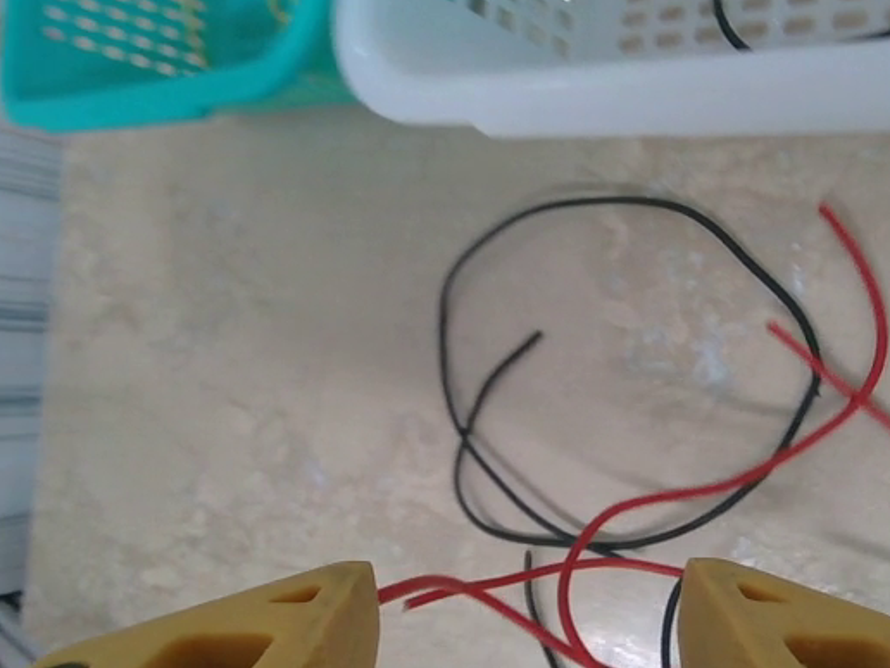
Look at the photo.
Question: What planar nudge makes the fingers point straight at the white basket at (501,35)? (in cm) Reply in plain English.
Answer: 1.2 cm to the left and 6.3 cm up, then it's aligned.

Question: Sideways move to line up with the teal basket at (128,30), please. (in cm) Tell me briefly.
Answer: 22.9 cm to the left.

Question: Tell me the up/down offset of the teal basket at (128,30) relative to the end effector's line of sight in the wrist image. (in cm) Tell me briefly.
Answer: 6.1 cm up relative to the gripper axis.

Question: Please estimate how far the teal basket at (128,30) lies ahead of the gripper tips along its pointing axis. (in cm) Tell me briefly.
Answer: Still 34.9 cm.

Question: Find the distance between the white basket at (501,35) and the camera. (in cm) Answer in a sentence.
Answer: It's about 24.2 cm away.

